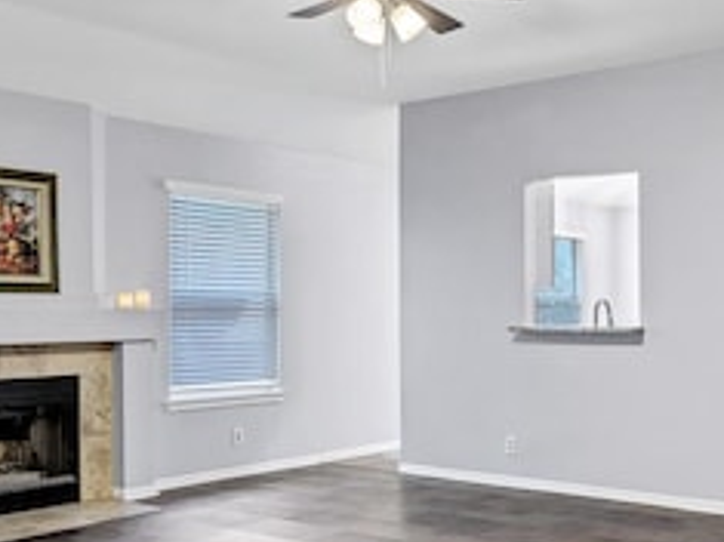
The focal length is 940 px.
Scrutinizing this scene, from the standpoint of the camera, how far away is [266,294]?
8.23 m

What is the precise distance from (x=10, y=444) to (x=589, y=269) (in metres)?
6.24

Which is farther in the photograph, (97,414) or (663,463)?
(97,414)

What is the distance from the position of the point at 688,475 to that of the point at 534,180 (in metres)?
2.33

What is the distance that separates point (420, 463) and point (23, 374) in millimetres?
2734

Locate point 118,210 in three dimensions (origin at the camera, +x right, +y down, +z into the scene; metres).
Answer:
(-1.63, -0.41, 7.40)

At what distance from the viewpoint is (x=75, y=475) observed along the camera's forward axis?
23.3 feet

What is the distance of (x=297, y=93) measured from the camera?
6.91 meters

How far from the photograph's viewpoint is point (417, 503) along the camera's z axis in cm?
627

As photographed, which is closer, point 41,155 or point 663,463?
point 663,463

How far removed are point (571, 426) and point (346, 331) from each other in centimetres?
295

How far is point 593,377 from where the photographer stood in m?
6.16

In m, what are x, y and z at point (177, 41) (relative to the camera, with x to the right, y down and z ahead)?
(-0.96, -1.28, 5.76)

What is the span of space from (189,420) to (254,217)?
1.72 meters

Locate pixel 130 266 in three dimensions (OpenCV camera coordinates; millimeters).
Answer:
(-1565, -18, 7448)

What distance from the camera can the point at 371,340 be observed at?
894cm

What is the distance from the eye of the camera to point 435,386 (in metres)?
7.22

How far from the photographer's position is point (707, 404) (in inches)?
216

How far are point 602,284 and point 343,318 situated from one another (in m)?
3.78

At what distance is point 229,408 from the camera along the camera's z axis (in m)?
7.84
